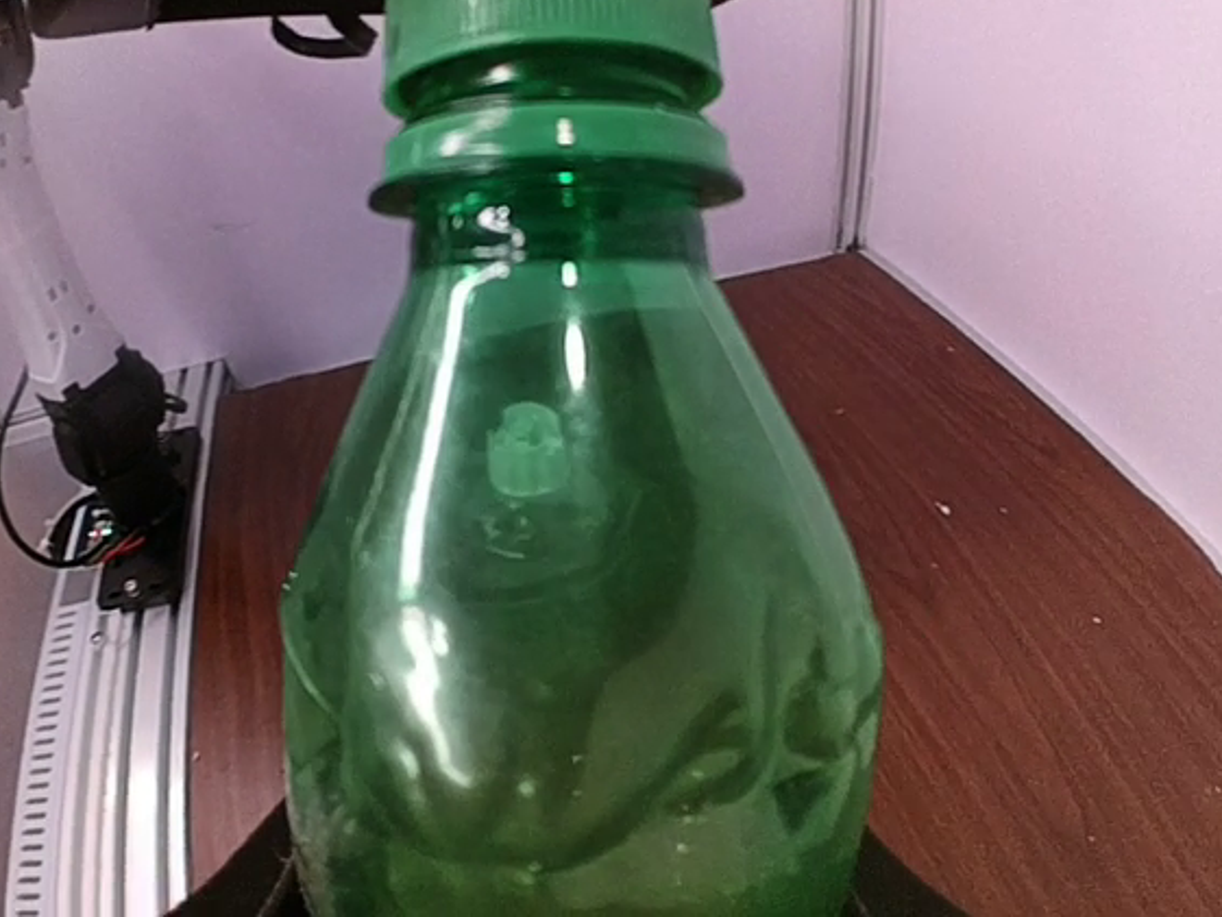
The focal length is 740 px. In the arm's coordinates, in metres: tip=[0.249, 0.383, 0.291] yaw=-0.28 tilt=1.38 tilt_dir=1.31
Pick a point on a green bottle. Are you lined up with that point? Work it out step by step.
Green bottle: at (584, 645)
Going straight down, the gripper lands at: (560, 785)
Gap right in the image: about 0.005 m
Gap up in the image: about -0.011 m, ignoring height (the point only appears above the landing spot because of the viewpoint)
Image right, in the arm's axes = (cos(yaw), sin(yaw)) = (cos(-0.28), sin(-0.28)) = (0.961, -0.276)
Image up, in the arm's axes = (-sin(yaw), cos(yaw)) = (0.276, 0.961)
Move = gap right * image right + gap up * image up = 0.005 * (0.961, -0.276) + (-0.011) * (0.276, 0.961) = (0.002, -0.012) m
Target = tip + move = (0.249, 0.383) + (0.002, -0.012) = (0.251, 0.371) m
Distance to move = sqrt(0.002^2 + (-0.012)^2) = 0.012 m
Lined up (within 0.02 m)? 0.012 < 0.02, so yes
